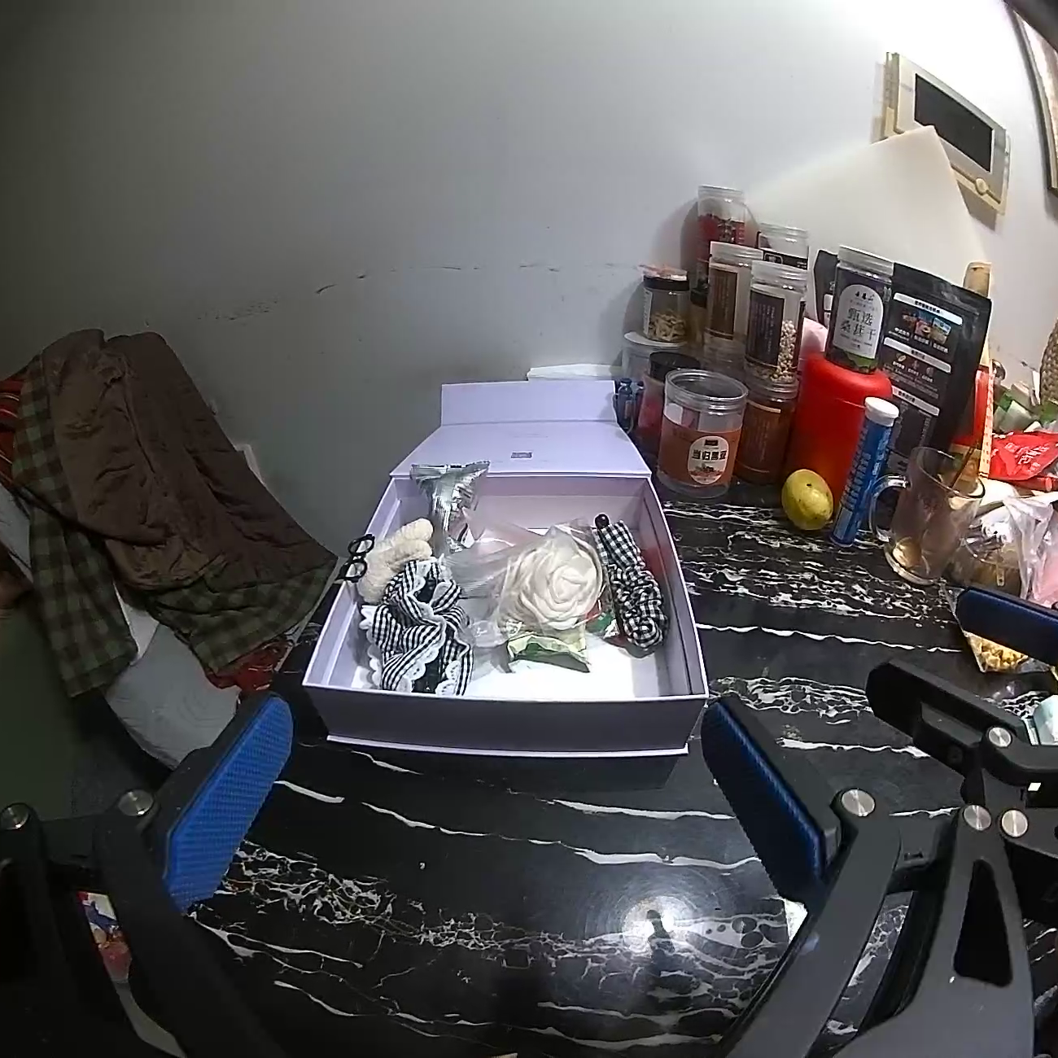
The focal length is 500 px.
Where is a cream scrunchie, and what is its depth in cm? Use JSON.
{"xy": [397, 553], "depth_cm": 32.4}
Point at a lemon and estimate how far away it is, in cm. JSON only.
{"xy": [806, 498], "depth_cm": 39.7}
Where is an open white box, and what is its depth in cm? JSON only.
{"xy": [511, 719], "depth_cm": 25.8}
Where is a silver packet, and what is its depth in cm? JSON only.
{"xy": [450, 491], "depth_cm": 39.2}
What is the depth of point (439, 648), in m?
0.29
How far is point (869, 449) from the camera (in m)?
0.34
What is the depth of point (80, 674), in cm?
48.6
